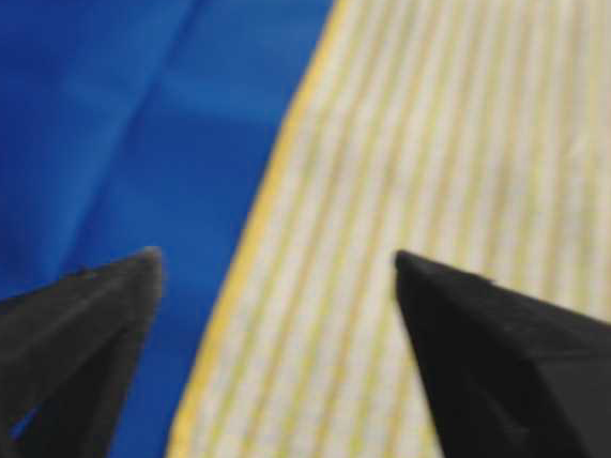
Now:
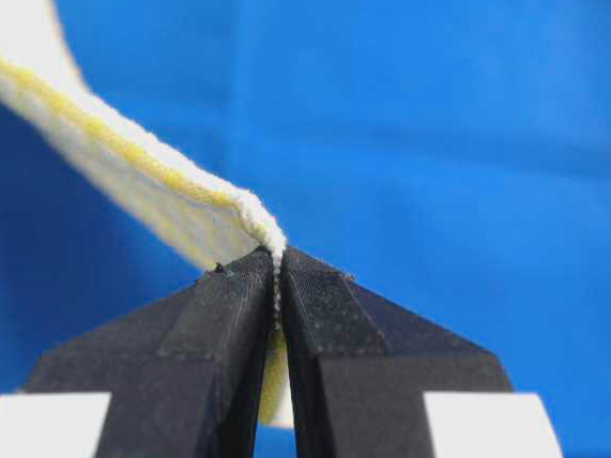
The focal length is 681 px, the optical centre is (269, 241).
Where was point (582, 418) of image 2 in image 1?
out of view
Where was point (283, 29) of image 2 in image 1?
out of view
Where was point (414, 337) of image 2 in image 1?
on the gripper
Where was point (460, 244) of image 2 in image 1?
out of view
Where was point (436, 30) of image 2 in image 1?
out of view
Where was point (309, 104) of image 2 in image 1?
out of view
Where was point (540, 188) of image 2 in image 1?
out of view
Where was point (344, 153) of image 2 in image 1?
out of view
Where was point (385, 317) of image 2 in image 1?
on the gripper
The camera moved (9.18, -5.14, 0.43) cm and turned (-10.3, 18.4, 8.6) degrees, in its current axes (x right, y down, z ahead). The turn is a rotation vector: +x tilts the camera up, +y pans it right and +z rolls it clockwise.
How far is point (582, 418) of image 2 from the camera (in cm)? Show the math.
In image 1: out of view, so can't triangulate
Depth ≈ 32.7 cm
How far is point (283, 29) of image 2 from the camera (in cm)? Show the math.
In image 1: out of view, so can't triangulate
Depth ≈ 38.0 cm
